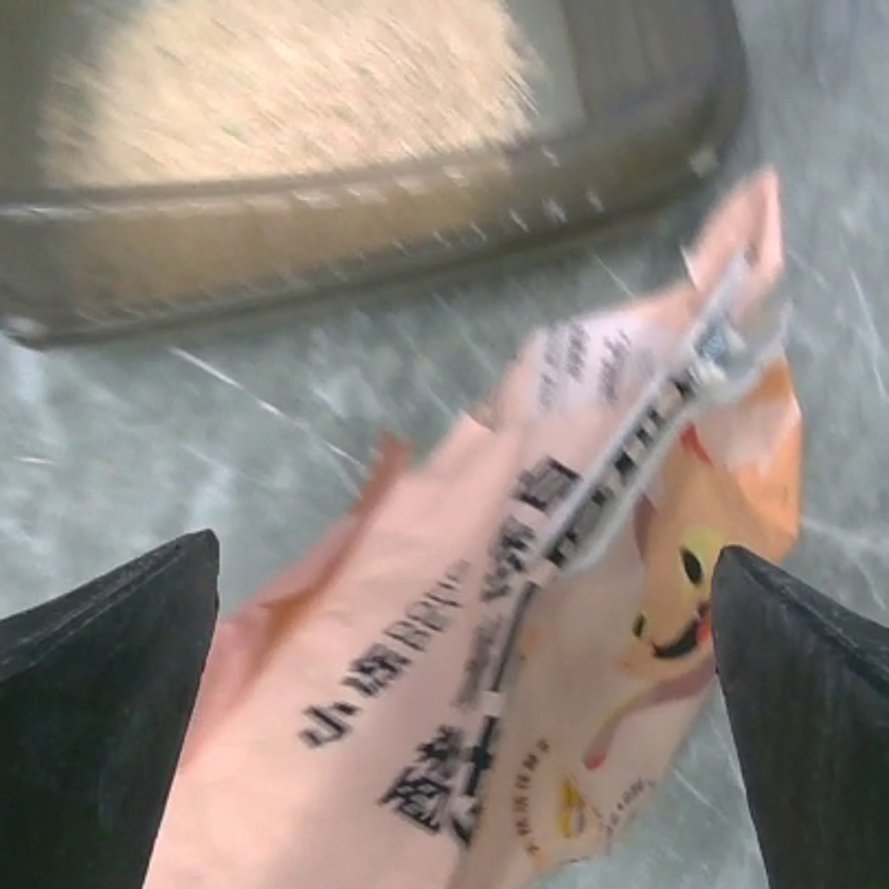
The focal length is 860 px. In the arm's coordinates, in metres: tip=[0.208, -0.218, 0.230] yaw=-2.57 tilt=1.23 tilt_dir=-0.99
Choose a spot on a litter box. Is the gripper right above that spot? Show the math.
Litter box: at (620, 7)
Spot straight below the gripper: (483, 617)
Error right in the picture ~ 0.050 m
Error up in the picture ~ 0.272 m
Picture right, in the arm's axes = (cos(yaw), sin(yaw)) = (cos(-2.57), sin(-2.57)) = (-0.841, -0.541)
Picture up, in the arm's axes = (-sin(yaw), cos(yaw)) = (0.541, -0.841)
Move = error right * picture right + error up * picture up = 0.050 * (-0.841, -0.541) + 0.272 * (0.541, -0.841) = (0.105, -0.256) m
New position = tip + move = (0.208, -0.218) + (0.105, -0.256) = (0.313, -0.474) m
Length of the move = sqrt(0.105**2 + (-0.256)**2) = 0.277 m
Lined up (within 0.02 m)? 0.277 >= 0.02, so no
